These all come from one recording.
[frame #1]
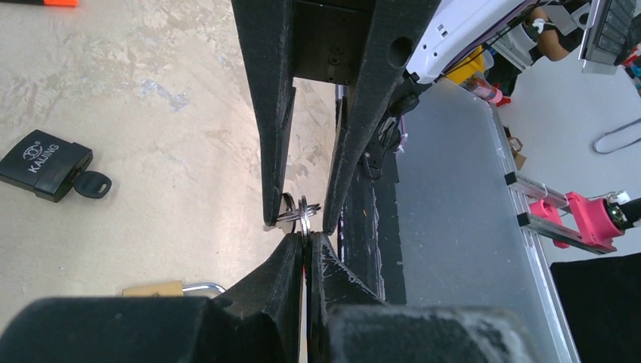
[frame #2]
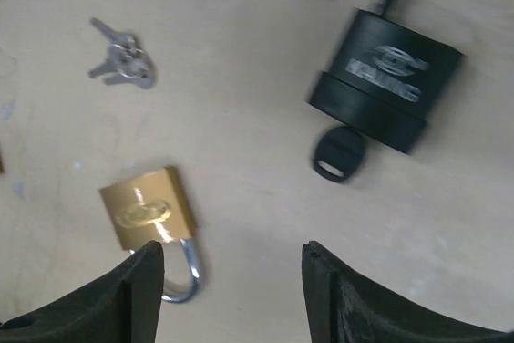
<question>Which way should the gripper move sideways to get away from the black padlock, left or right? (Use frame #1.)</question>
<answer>Right.</answer>
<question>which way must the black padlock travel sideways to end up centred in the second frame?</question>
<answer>Left.</answer>
